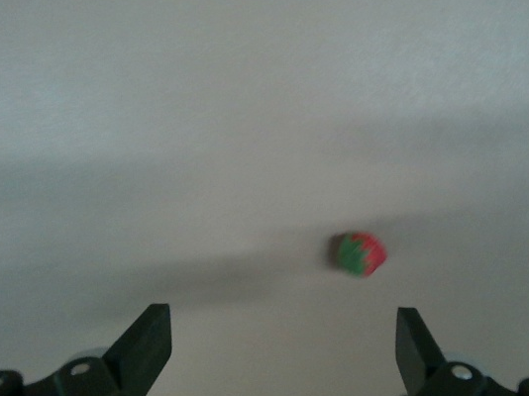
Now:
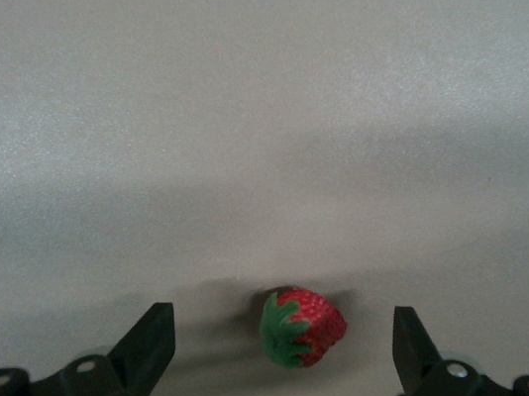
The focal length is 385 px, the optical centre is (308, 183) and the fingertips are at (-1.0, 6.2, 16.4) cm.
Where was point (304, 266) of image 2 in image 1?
[346, 213]
